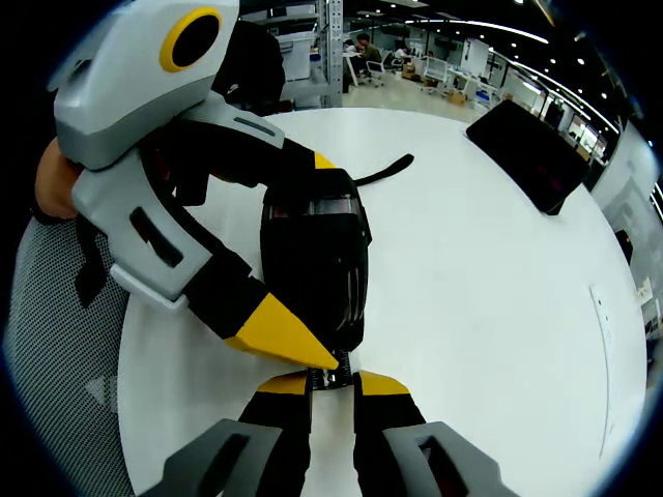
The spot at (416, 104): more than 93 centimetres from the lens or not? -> Yes
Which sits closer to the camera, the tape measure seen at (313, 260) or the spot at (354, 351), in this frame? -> tape measure seen at (313, 260)
